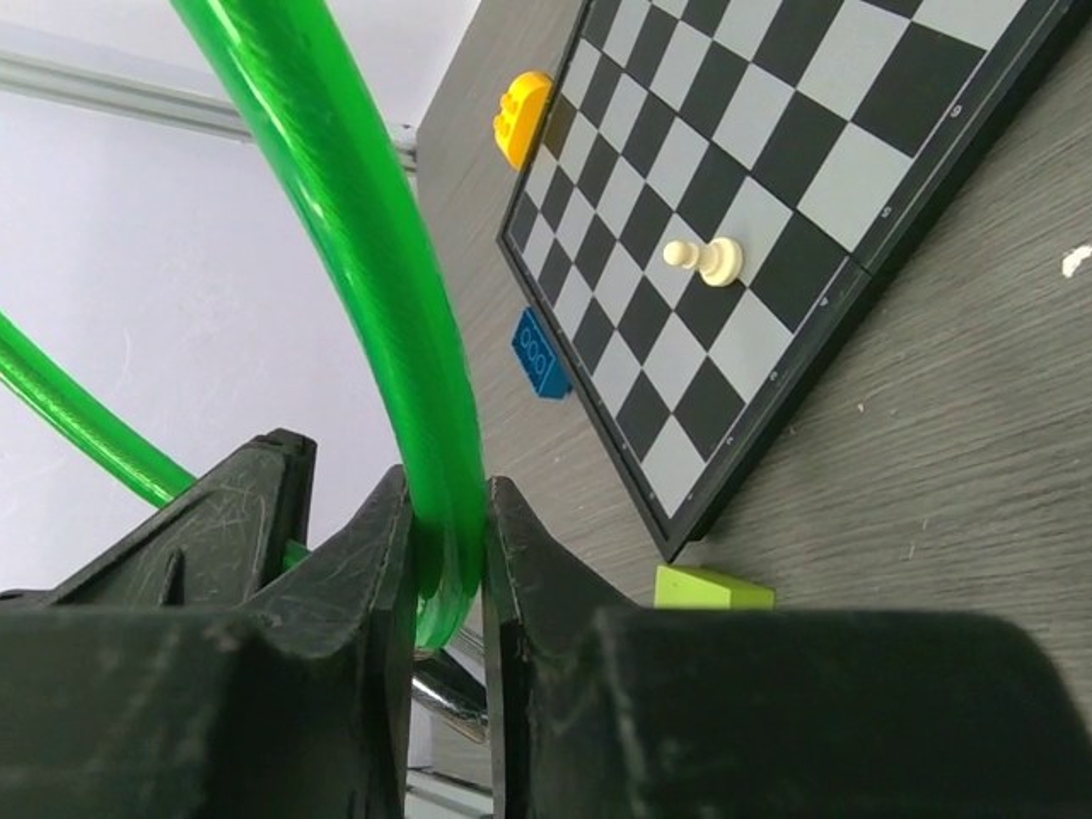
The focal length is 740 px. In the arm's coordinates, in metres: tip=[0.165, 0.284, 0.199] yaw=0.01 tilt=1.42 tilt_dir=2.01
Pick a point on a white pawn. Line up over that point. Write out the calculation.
White pawn: at (715, 256)
Going straight down, the gripper lands at: (1066, 525)
Offset right in the image ≈ -0.096 m
Offset up in the image ≈ 0.121 m
Image right, in the arm's axes = (cos(yaw), sin(yaw)) = (cos(0.01), sin(0.01)) = (1.000, 0.010)
Image up, in the arm's axes = (-sin(yaw), cos(yaw)) = (-0.010, 1.000)
Move = offset right * image right + offset up * image up = -0.096 * (1.000, 0.010) + 0.121 * (-0.010, 1.000) = (-0.097, 0.120) m
New position = tip + move = (0.165, 0.284) + (-0.097, 0.120) = (0.068, 0.404) m
Length of the move = sqrt((-0.097)^2 + 0.120^2) = 0.154 m
Lined up before moving (within 0.02 m)? 0.154 >= 0.02, so no
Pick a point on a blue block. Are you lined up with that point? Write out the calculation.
Blue block: at (540, 362)
Going straight down, the gripper lands at: (1066, 525)
Offset right in the image ≈ -0.280 m
Offset up in the image ≈ 0.129 m
Image right, in the arm's axes = (cos(yaw), sin(yaw)) = (cos(0.01), sin(0.01)) = (1.000, 0.010)
Image up, in the arm's axes = (-sin(yaw), cos(yaw)) = (-0.010, 1.000)
Move = offset right * image right + offset up * image up = -0.280 * (1.000, 0.010) + 0.129 * (-0.010, 1.000) = (-0.281, 0.126) m
New position = tip + move = (0.165, 0.284) + (-0.281, 0.126) = (-0.116, 0.410) m
Length of the move = sqrt((-0.281)^2 + 0.126^2) = 0.308 m
Lined up (within 0.02 m)? 0.308 >= 0.02, so no
